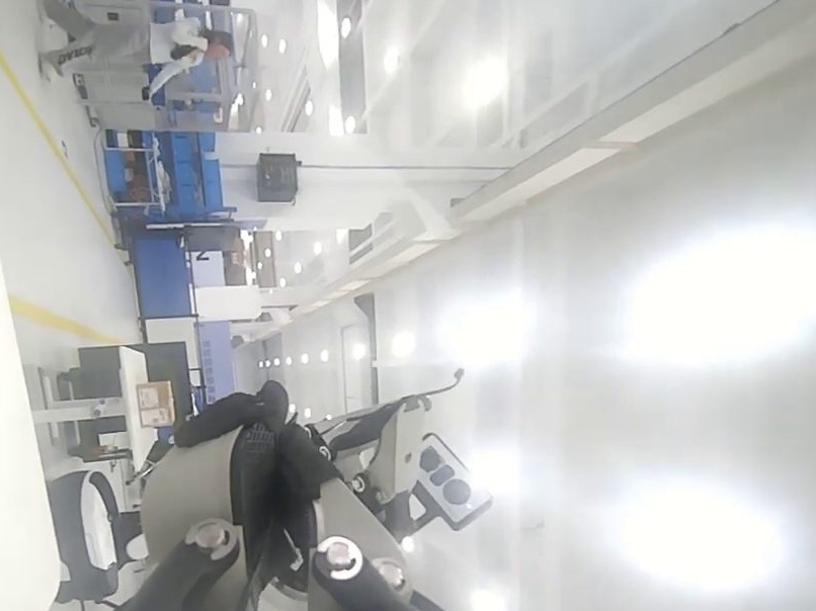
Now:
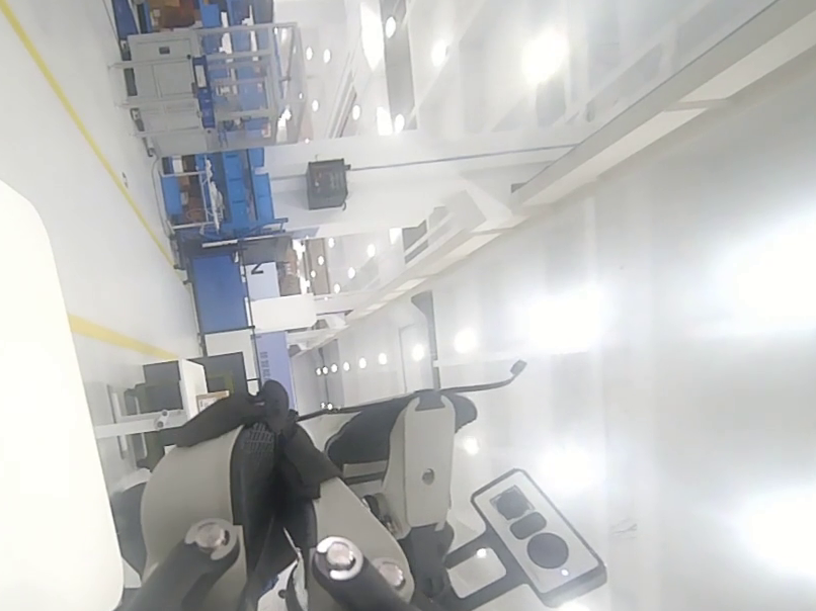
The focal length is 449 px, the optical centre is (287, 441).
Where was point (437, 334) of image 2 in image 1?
[377, 335]
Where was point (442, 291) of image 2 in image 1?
[384, 294]
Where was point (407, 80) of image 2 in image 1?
[359, 83]
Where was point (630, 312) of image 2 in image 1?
[548, 327]
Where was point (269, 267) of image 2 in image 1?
[215, 255]
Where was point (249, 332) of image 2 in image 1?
[192, 320]
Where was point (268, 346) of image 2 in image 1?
[211, 335]
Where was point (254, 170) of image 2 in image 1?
[204, 154]
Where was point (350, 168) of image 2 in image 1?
[301, 164]
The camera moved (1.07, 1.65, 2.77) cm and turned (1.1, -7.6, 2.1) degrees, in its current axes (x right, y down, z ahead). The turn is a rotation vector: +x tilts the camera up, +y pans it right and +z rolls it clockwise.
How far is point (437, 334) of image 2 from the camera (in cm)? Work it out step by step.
In image 1: (377, 335)
Lens distortion: small
Without the rotation = (377, 335) rotated by (-1.1, 7.6, -2.1) degrees = (436, 336)
Shift in y = 336 − 334 = 2 px, too small to triangulate
Depth ≈ 599.8 cm
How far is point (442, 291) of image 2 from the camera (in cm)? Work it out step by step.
In image 1: (384, 294)
Lens distortion: small
Without the rotation = (384, 294) rotated by (-1.1, 7.6, -2.1) degrees = (442, 293)
Shift in y = 293 − 291 = 2 px, too small to triangulate
Depth ≈ 583.7 cm
